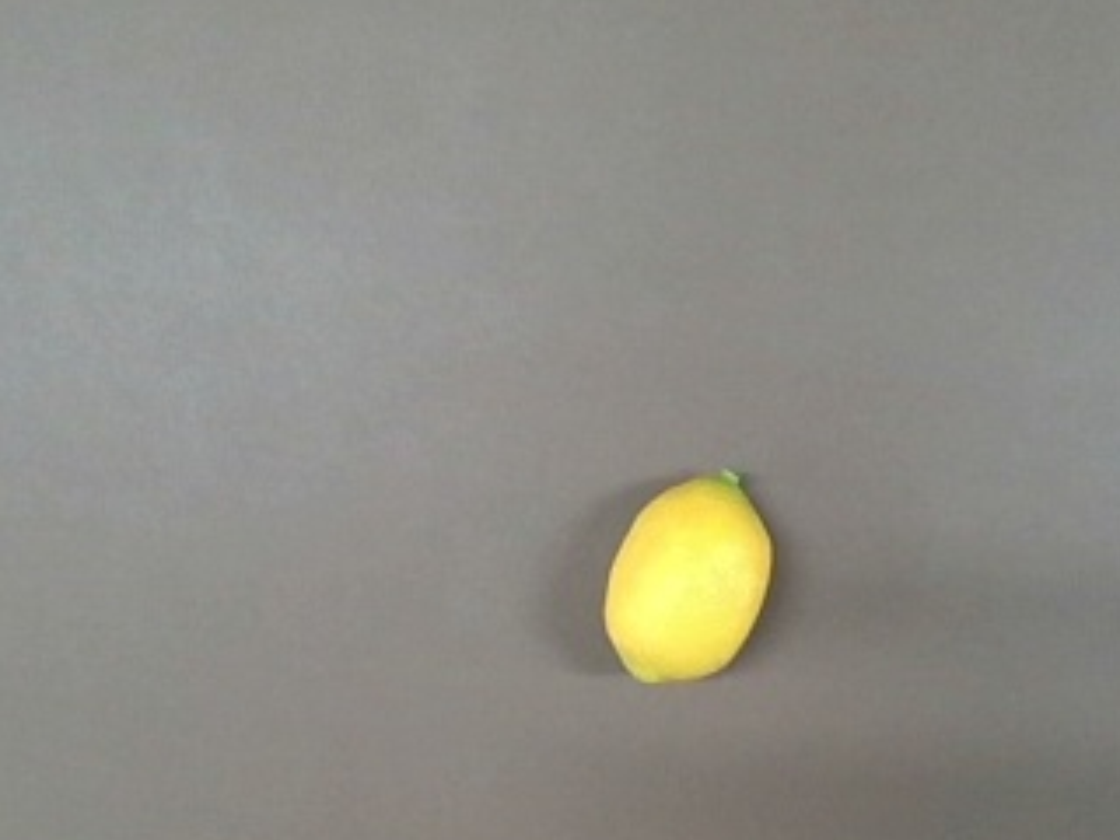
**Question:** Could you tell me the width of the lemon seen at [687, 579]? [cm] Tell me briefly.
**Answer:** Something like 6 cm.

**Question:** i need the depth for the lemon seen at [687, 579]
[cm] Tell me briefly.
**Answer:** About 55 cm from the camera.

